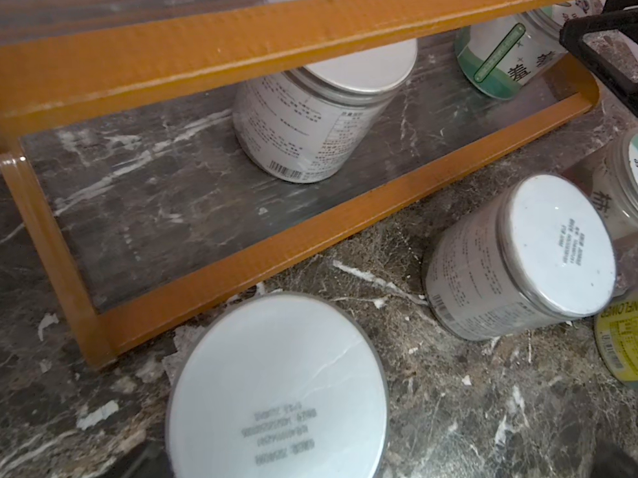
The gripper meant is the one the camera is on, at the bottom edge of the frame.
Aligning the TCP with the white-lidded jar at column 521, row 266 requires a shift to the right.
The arm's lateral step to align the jaws with the white-lidded container at column 275, row 418 is 0.04m left.
Measured from the camera, the white-lidded container at column 275, row 418 is 0.16m away.
The photo places the white-lidded jar at column 521, row 266 at a depth of 0.24m.
